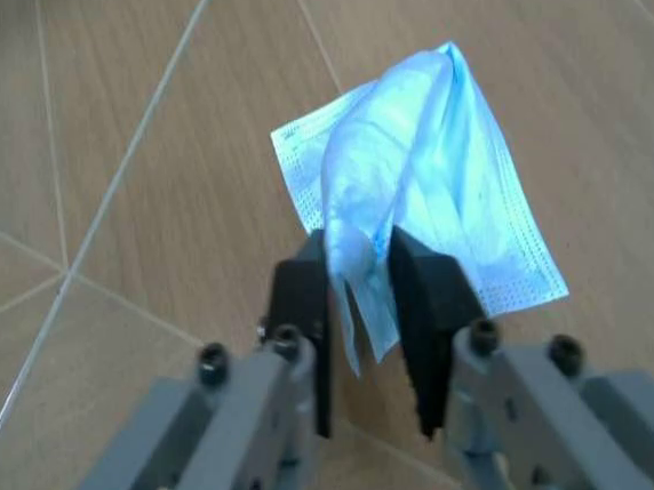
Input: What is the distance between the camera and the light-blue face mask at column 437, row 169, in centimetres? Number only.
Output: 14.1
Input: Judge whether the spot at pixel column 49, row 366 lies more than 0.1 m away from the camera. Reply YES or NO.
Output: YES
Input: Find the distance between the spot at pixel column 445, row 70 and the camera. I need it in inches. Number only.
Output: 5.6
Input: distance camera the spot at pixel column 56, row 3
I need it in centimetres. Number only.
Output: 24.2
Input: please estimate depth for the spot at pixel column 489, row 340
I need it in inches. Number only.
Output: 3.2
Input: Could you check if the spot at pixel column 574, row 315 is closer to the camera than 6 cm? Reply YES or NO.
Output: NO
